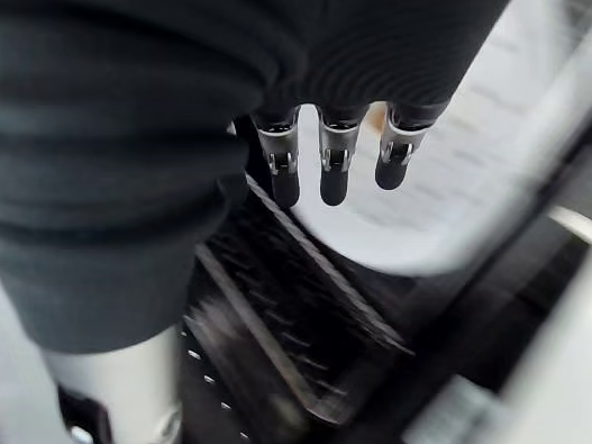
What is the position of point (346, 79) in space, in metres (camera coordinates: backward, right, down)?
(-0.080, 0.011, -0.031)

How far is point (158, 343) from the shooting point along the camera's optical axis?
0.071 metres

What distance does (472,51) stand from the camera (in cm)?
7.8

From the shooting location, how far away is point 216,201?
66 mm

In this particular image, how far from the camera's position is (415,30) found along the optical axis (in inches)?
2.73

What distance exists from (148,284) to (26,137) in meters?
0.028

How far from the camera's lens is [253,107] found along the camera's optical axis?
0.065m

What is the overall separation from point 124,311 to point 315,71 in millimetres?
59

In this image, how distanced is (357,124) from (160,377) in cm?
11.2

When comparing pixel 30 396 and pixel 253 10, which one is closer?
pixel 253 10

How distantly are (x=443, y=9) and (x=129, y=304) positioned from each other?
0.247ft

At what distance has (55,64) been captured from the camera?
4.2cm

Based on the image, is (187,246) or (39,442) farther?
(39,442)

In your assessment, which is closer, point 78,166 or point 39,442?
point 78,166

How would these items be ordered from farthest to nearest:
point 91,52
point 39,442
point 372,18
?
1. point 39,442
2. point 372,18
3. point 91,52

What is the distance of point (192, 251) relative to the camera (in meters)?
0.068

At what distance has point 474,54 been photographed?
0.265ft

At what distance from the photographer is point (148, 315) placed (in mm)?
66

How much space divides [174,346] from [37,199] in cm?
4.2

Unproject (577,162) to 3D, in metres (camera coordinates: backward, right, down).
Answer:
(-0.189, 0.150, -0.031)

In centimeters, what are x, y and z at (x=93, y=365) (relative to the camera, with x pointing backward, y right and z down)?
(-6.4, -3.7, 2.6)

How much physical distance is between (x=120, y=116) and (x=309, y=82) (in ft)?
0.144

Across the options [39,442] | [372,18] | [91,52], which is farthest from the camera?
[39,442]
